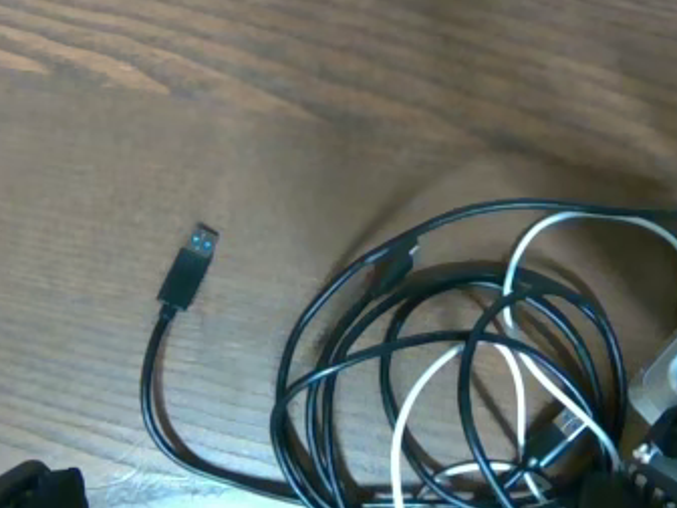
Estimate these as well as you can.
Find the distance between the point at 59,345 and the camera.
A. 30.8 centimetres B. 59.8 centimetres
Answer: A.
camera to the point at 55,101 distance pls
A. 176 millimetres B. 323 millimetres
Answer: B.
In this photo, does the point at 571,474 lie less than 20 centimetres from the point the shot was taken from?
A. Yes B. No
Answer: B.
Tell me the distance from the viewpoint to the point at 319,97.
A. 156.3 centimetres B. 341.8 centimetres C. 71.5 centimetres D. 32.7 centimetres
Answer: D.
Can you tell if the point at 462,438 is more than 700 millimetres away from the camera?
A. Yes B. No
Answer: B.
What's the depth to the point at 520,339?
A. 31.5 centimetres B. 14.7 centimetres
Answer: A.
